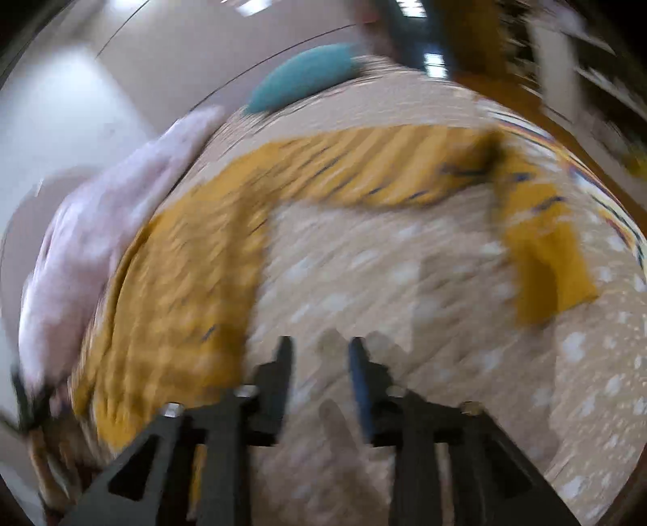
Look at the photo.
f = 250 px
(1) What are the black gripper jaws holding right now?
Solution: Nothing, they're open and empty.
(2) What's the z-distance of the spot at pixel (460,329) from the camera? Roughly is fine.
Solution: Around 10cm
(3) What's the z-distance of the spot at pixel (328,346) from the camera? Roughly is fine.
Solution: Around 13cm
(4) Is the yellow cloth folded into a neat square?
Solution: No, it's spread out.
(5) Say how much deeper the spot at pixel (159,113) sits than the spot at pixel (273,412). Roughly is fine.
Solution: Around 149cm
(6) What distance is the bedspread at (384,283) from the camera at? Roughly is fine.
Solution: Around 13cm
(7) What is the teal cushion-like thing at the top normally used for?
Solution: It is normally used for resting or supporting your head or body.
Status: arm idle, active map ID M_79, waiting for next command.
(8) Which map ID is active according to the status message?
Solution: M_79
